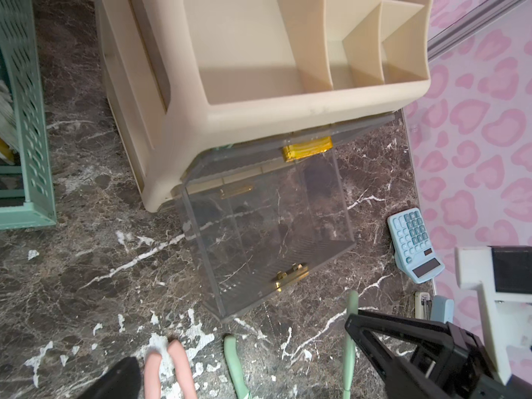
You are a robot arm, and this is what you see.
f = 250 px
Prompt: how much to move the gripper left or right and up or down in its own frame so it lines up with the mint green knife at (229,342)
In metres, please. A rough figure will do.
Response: 0.05 metres to the left / 0.21 metres down

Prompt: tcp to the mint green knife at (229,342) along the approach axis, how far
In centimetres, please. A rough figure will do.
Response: 19 centimetres

